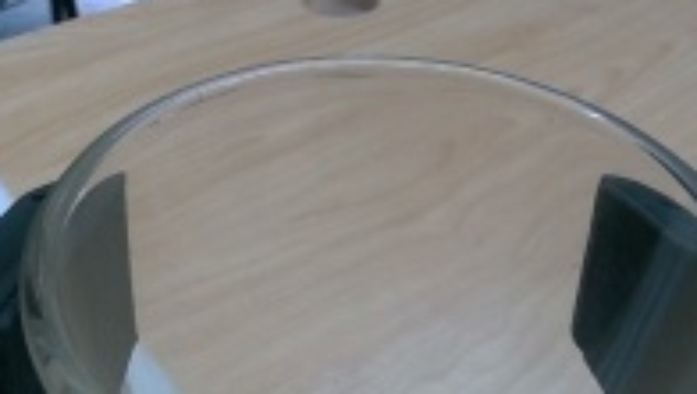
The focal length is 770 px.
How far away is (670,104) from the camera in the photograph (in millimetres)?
407

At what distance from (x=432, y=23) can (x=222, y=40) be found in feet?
0.418

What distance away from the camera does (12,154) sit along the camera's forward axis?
0.359 meters

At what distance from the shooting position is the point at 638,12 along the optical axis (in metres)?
0.490

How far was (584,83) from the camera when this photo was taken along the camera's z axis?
42.3 cm

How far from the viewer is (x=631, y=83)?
42.4 centimetres

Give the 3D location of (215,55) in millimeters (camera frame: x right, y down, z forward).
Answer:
(-77, -81, 439)

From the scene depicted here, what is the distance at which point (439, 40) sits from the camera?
0.459 metres

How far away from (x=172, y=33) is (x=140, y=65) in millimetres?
41

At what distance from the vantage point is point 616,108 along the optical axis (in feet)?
1.326

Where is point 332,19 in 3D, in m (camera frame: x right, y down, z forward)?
(-0.011, -0.109, 0.477)

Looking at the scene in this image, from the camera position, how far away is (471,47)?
452 mm

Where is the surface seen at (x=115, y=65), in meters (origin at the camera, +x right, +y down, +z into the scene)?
(-0.132, -0.074, 0.427)

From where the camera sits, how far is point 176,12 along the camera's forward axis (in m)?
0.482
